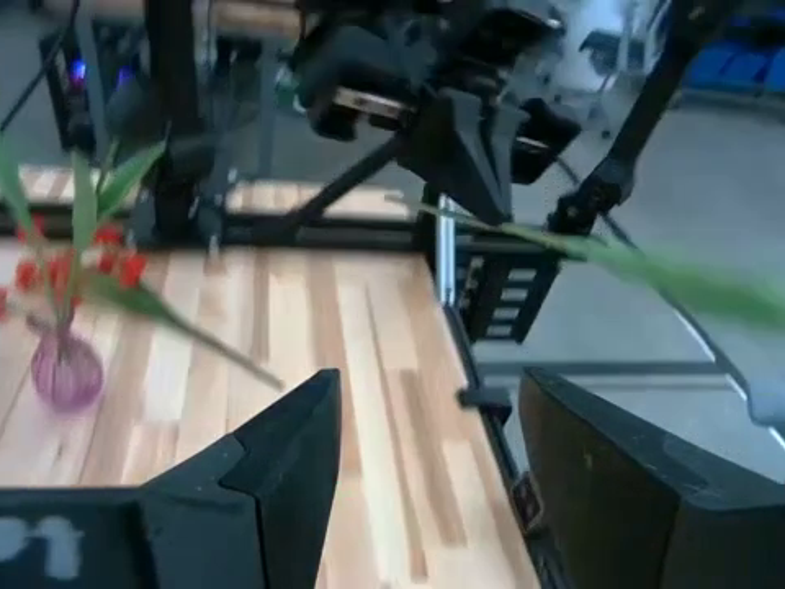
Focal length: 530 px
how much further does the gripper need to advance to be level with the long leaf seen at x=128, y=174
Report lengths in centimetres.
31.6
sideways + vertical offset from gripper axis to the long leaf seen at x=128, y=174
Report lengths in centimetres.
left: 21.1 / up: 0.8
